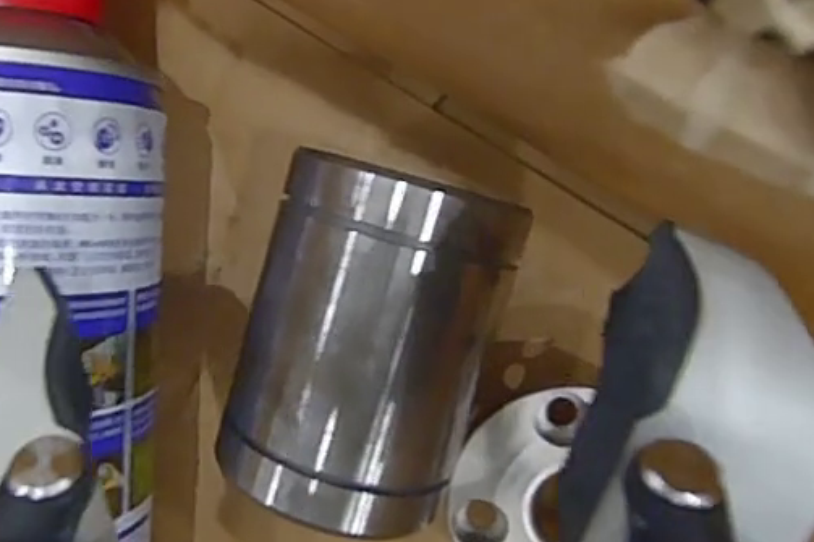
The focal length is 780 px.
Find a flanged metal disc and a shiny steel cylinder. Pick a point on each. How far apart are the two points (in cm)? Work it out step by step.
Flanged metal disc: pixel (505, 500), depth ≈ 16.5 cm
Shiny steel cylinder: pixel (368, 342), depth ≈ 14.2 cm
Offset in the image plane ≈ 4.8 cm
Depth offset = 16.5 - 14.2 = 2.3 cm
Straight-line distance = √(offset in the image plane² + depth offset²) = √(4.8² + 2.3²) = 5.3 cm
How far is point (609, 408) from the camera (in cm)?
9.5
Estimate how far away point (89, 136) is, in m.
0.15
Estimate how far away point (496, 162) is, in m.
0.18
